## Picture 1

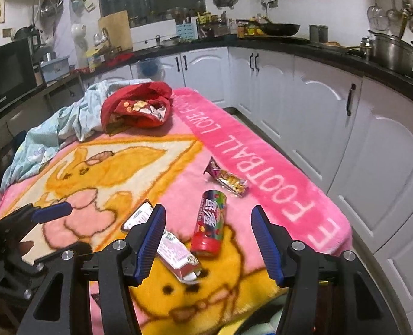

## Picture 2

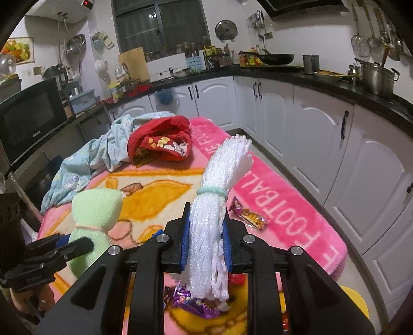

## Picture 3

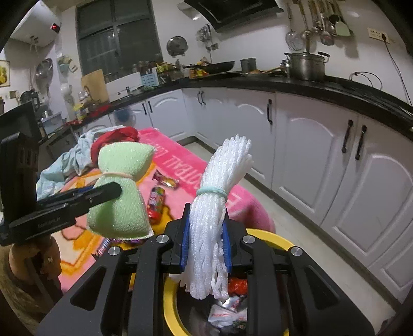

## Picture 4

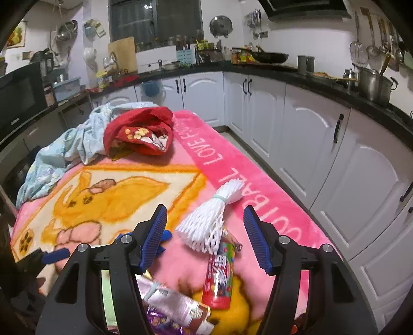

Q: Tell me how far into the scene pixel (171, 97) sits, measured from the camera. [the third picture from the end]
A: The range from the camera to pixel (171, 97) is 130.8 cm.
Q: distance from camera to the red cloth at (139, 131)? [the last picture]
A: In camera coordinates, the red cloth at (139, 131) has a depth of 35.7 cm.
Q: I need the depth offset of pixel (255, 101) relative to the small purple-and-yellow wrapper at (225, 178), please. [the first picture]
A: Compared with the small purple-and-yellow wrapper at (225, 178), pixel (255, 101) is farther from the lens by 96.3 cm.
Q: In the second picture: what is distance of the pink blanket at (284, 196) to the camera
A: The pink blanket at (284, 196) sits 30.0 cm from the camera.
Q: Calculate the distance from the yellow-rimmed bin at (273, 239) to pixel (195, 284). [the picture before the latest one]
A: The distance of the yellow-rimmed bin at (273, 239) from pixel (195, 284) is about 25.1 cm.
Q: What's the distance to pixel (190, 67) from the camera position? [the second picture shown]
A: Pixel (190, 67) lies at roughly 163.5 cm from the camera.
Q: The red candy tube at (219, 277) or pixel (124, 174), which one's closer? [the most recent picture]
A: Of the red candy tube at (219, 277) and pixel (124, 174), the one nearer the lens is the red candy tube at (219, 277).
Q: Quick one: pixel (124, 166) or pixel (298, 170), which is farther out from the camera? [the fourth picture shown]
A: Seen from the camera, of pixel (298, 170) and pixel (124, 166) the further one is pixel (298, 170).
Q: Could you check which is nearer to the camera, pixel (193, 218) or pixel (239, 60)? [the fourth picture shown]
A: Looking at pixel (193, 218) and pixel (239, 60), what sits nearer the lens is pixel (193, 218).
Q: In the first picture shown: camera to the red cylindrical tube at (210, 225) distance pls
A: The red cylindrical tube at (210, 225) lies at roughly 21.2 cm from the camera.
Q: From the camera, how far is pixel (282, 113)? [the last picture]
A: Pixel (282, 113) has a depth from the camera of 78.3 cm.
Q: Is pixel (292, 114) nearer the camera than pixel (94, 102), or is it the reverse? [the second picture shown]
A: When pixel (292, 114) and pixel (94, 102) are compared by distance to the camera, the closer is pixel (292, 114).
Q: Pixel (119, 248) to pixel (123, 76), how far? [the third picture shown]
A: Pixel (119, 248) and pixel (123, 76) sit about 228.2 cm from each other.
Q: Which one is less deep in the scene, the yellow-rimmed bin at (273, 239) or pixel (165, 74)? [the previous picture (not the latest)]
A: Looking at the yellow-rimmed bin at (273, 239) and pixel (165, 74), what sits nearer the lens is the yellow-rimmed bin at (273, 239).
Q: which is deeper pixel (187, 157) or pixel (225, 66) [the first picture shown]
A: When pixel (187, 157) and pixel (225, 66) are compared by camera distance, the farther is pixel (225, 66).
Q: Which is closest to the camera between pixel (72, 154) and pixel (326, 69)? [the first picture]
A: Looking at pixel (72, 154) and pixel (326, 69), what sits nearer the lens is pixel (72, 154).
